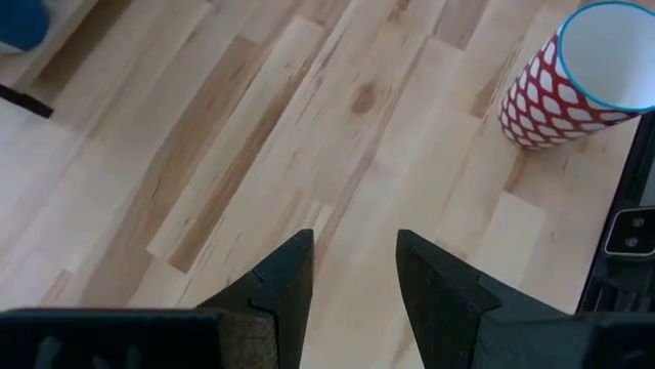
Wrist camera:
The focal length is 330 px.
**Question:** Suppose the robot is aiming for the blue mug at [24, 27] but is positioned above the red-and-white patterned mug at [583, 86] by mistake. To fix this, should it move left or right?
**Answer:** Left

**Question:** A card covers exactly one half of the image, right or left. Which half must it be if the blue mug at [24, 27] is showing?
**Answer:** Right

